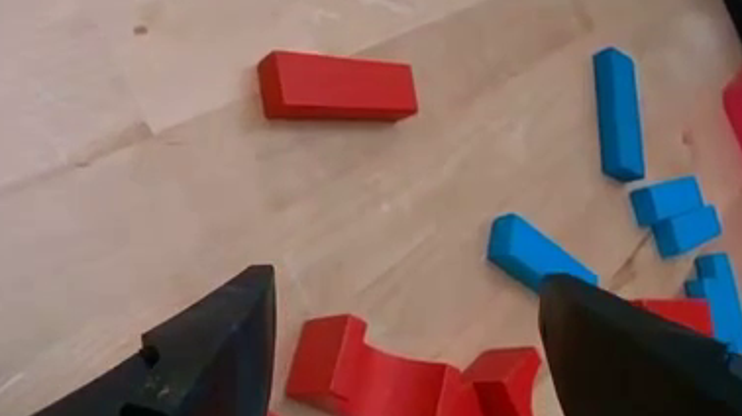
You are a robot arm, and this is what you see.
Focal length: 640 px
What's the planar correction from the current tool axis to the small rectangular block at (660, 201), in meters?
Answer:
Right: 0.198 m, down: 0.096 m.
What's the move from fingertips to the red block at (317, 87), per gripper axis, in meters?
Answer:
Left: 0.026 m, up: 0.007 m, forward: 0.170 m.
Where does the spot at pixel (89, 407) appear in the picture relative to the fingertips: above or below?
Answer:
Below.
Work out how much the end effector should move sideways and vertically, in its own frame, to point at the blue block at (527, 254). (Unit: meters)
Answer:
Right: 0.078 m, down: 0.086 m.
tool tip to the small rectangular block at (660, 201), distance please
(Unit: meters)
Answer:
0.380 m.
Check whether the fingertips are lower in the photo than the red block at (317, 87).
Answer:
Yes.
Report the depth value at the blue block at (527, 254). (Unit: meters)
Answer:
0.329 m.
